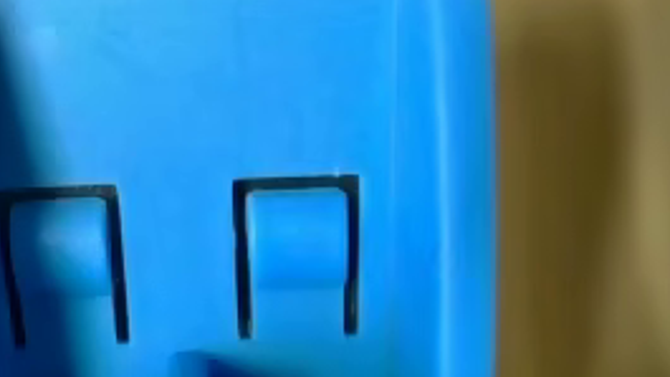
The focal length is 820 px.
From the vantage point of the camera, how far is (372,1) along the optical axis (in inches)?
2.92

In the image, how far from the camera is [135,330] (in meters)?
0.078

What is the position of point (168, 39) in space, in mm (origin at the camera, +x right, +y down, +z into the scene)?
(-15, -13, 72)

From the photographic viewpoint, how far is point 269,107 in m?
0.075

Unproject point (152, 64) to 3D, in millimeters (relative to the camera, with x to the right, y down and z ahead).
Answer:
(-16, -11, 73)

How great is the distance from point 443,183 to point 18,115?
37 mm

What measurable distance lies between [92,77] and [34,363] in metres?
0.028

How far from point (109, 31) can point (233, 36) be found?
11 mm

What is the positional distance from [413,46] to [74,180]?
3.2 centimetres

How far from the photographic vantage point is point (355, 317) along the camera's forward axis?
80mm

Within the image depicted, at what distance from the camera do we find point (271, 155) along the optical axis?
7.6 centimetres

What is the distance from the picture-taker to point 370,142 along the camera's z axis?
7.6 centimetres

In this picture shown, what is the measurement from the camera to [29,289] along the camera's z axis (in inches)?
2.92

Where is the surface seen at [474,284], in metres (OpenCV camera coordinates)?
(0.011, 0.008, 0.069)

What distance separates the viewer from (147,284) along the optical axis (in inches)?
3.01

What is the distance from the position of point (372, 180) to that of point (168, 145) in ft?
0.062

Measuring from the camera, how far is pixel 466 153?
6.9 centimetres
